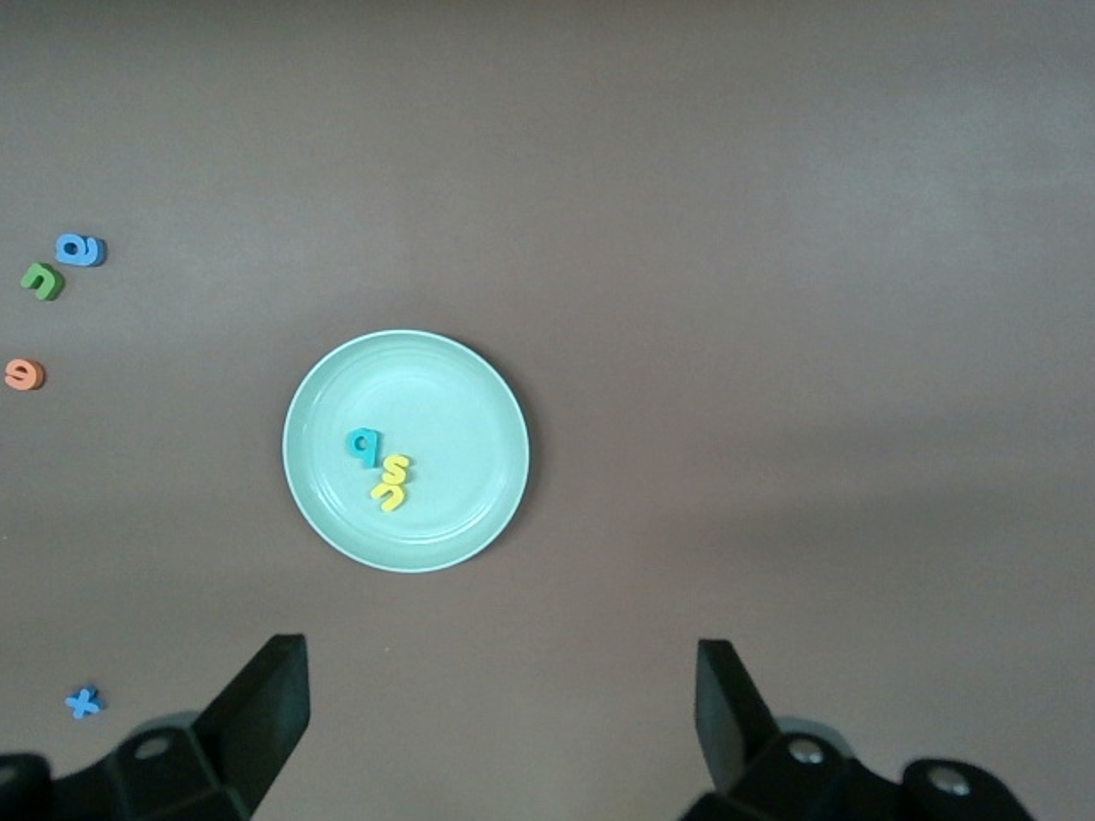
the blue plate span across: 7.8 inches
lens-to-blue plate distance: 21.5 inches
